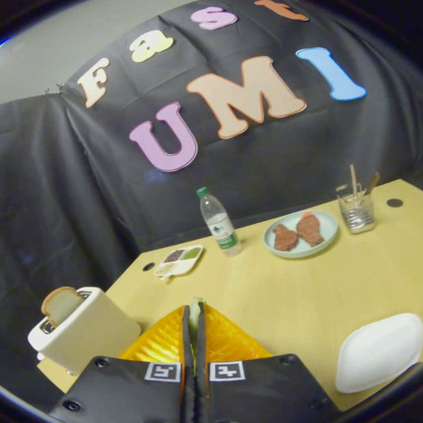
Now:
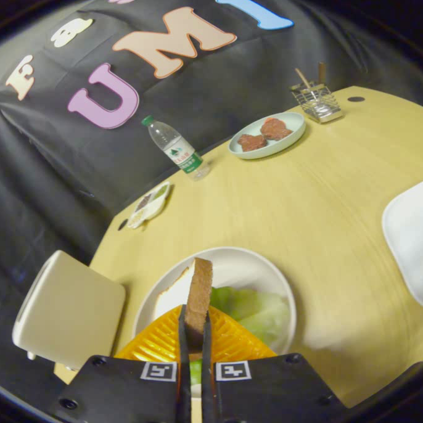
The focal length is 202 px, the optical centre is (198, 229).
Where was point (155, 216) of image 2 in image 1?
[181, 275]
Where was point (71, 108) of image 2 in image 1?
[132, 137]
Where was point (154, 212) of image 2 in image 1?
[182, 272]
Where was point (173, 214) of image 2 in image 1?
[198, 280]
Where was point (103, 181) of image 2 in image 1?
[141, 216]
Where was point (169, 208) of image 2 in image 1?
[196, 272]
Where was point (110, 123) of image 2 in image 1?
[163, 166]
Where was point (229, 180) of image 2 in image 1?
[254, 267]
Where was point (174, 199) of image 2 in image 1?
[202, 265]
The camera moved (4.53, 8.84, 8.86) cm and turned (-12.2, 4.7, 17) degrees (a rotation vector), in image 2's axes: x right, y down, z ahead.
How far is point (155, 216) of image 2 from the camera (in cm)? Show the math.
Match in image 1: (181, 275)
Lens distortion: too large to triangulate
Estimated depth ≈ 55.0 cm
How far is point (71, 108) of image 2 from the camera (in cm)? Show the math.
Match in image 1: (132, 137)
Lens distortion: too large to triangulate
Estimated depth ≈ 63.0 cm
